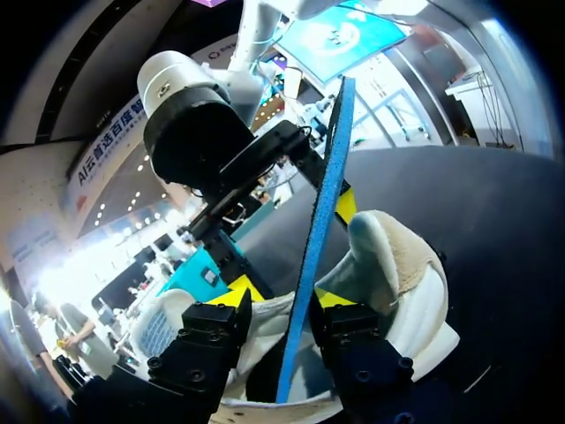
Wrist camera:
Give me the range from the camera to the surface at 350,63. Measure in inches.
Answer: Depth: 39.1 in.
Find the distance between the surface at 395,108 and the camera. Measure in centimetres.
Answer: Its depth is about 215.0 cm.
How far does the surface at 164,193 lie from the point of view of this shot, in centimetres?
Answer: The camera is 597.9 cm from the surface at 164,193.
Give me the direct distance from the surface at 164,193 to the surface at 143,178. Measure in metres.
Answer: I'd say 1.047 m.
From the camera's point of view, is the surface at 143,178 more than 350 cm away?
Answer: yes
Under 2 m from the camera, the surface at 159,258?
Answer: no
